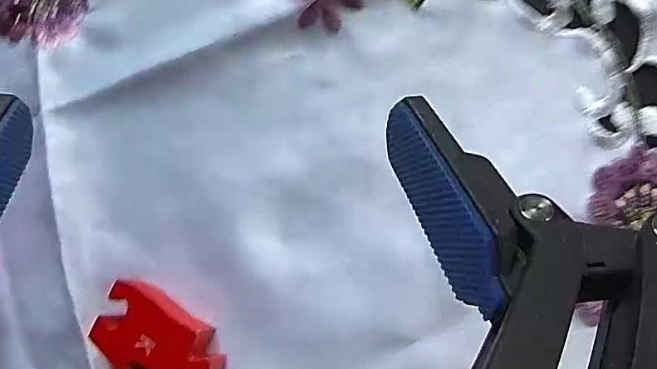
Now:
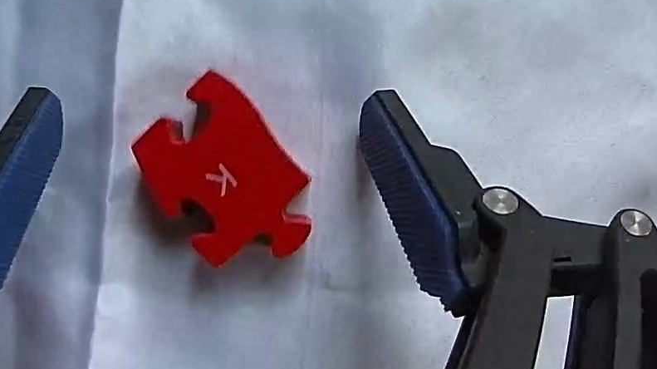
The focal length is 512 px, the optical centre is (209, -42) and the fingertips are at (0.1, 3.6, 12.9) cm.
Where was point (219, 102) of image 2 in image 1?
[131, 295]
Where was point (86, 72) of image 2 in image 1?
[57, 298]
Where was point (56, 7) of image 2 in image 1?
[26, 260]
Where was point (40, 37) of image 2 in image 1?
[23, 283]
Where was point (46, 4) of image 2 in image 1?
[19, 260]
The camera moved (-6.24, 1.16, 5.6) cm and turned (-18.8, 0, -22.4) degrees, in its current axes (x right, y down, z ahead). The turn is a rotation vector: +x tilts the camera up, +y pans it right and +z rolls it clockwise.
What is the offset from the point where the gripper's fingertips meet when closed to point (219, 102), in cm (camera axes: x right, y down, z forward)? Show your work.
Same point in image 1: (131, 295)
Lens distortion: too large to triangulate
Depth: about 11.8 cm
Right of the camera = (x - centre x) * depth / focal length = (219 - 209) * 11.8 / 512 = 0.2 cm
Down from the camera = (y - centre y) * depth / focal length = (102 - (-42)) * 11.8 / 512 = 3.3 cm
From the fingertips = (right, down, depth) - fingertips = (0.2, 3.3, 11.8) - (0.1, 3.6, 12.9) = (0.1, -0.3, -1.1) cm
If I closed now, would that point be between the fingertips? yes
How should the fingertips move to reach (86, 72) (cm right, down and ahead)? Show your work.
Same point in image 1: (57, 298)
Lens distortion: too large to triangulate
Depth: about 14.0 cm
Right of the camera: about -3.5 cm
Down from the camera: about 3.2 cm
From the fingertips = (right, down, depth) - fingertips = (-3.5, 3.2, 14.0) - (0.1, 3.6, 12.9) = (-3.6, -0.4, 1.1) cm
If I closed now, would that point be between the fingertips? maybe
